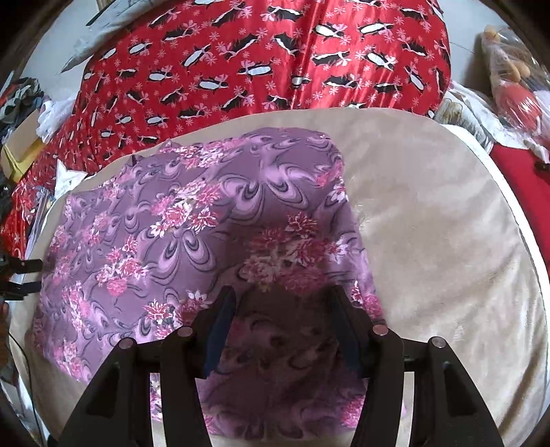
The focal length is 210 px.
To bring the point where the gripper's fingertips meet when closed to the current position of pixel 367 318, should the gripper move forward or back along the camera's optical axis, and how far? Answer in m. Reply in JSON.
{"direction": "back", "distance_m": 0.047}

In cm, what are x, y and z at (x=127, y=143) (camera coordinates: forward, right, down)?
(36.8, -35.8, -21.5)

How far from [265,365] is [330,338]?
40mm

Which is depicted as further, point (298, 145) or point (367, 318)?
point (298, 145)

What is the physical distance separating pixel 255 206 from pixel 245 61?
0.278m

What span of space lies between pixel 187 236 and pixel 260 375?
10.8cm

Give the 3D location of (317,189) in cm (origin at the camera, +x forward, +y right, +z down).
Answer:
(15.0, 2.8, -3.3)

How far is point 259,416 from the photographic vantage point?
8.6cm

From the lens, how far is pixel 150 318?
0.122 m

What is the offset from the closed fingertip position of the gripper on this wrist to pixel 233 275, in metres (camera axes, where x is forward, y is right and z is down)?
(0.000, -0.030, -0.010)

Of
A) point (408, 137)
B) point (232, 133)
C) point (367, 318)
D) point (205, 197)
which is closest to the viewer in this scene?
point (367, 318)

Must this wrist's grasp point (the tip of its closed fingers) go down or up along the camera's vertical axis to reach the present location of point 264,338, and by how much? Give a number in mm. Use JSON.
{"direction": "down", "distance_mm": 23}

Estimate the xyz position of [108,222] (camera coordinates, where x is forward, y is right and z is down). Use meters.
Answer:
(0.185, -0.196, -0.014)

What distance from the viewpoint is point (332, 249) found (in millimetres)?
123

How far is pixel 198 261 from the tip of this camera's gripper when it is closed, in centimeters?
5.9

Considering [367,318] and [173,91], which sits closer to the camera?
[367,318]

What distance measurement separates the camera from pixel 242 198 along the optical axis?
154 mm

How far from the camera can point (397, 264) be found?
132 mm

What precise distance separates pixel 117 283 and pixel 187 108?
334 millimetres

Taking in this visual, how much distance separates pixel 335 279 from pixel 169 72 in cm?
40.6

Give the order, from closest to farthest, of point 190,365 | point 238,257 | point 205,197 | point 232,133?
1. point 190,365
2. point 238,257
3. point 205,197
4. point 232,133

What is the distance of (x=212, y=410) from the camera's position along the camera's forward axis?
8.9 cm

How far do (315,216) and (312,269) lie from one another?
3.6cm

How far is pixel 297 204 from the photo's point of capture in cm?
14.7

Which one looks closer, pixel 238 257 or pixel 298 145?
pixel 238 257

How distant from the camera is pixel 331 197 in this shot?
139 mm

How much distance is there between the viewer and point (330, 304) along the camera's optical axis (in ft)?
0.335
